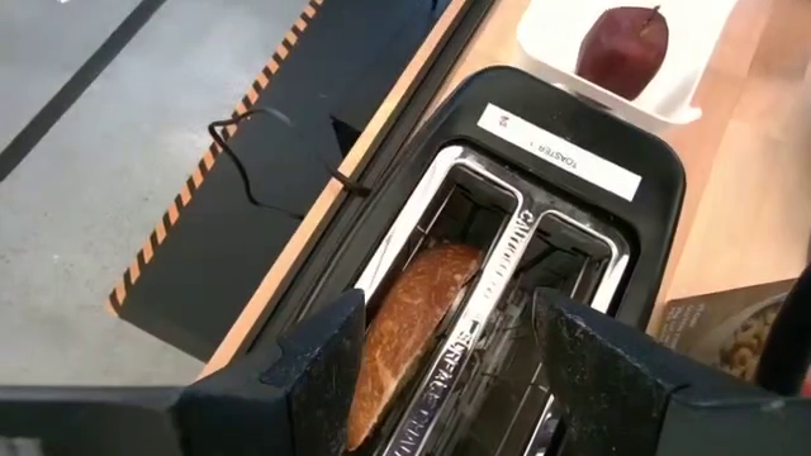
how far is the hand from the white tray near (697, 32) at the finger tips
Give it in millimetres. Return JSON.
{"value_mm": 378}
